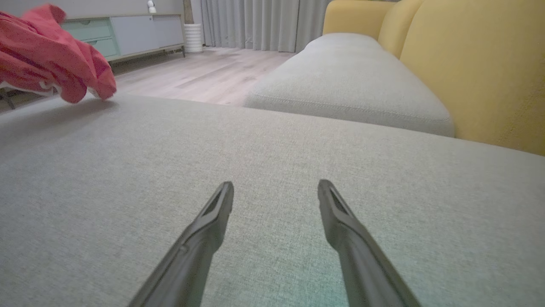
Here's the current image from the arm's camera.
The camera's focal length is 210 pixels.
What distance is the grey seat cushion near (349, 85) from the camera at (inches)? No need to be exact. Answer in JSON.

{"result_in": 23}

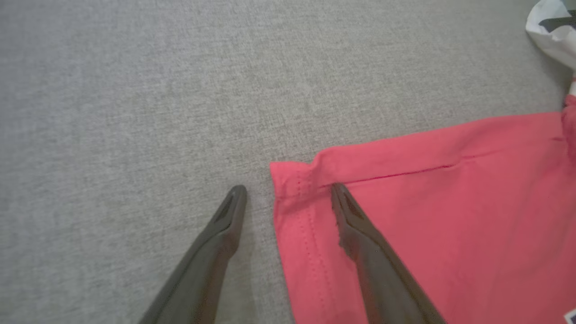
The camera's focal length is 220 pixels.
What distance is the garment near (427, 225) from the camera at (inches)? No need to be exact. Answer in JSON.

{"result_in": 4}

